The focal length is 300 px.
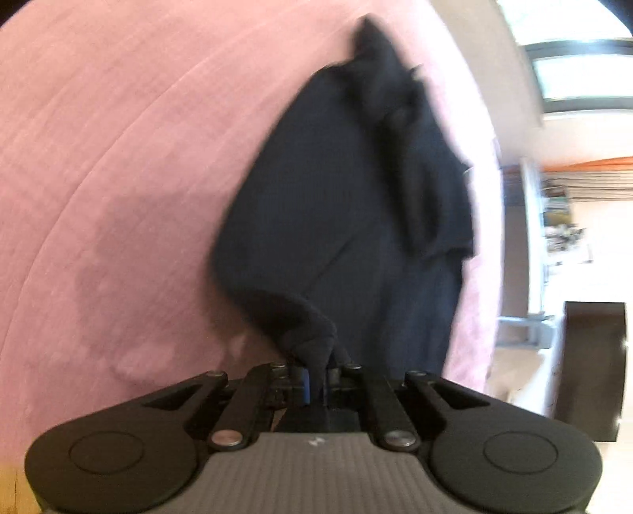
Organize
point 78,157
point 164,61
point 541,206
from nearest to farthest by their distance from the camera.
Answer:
1. point 78,157
2. point 164,61
3. point 541,206

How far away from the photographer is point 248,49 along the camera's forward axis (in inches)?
9.56

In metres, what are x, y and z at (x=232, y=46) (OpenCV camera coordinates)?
(-0.089, -0.246, 0.229)

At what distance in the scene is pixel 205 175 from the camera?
0.734ft

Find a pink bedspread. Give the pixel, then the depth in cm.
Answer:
(99, 158), 15.8 cm

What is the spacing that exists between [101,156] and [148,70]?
9.1cm

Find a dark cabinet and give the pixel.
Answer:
(594, 368)

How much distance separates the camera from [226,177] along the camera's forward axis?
0.778 ft

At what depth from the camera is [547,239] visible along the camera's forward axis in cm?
191.0

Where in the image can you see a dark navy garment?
(336, 206)

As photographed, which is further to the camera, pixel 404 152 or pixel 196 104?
pixel 404 152

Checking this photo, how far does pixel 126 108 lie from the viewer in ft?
0.547

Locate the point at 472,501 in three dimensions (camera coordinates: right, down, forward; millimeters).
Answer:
(29, 41, 37)

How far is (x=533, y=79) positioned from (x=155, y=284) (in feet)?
8.250

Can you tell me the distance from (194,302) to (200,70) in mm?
214

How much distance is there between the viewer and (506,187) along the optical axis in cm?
214.1

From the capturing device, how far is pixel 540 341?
157.5 cm

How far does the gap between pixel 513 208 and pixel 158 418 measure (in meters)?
2.850

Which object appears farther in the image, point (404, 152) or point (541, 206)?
point (541, 206)

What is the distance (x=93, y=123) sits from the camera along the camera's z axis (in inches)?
5.88
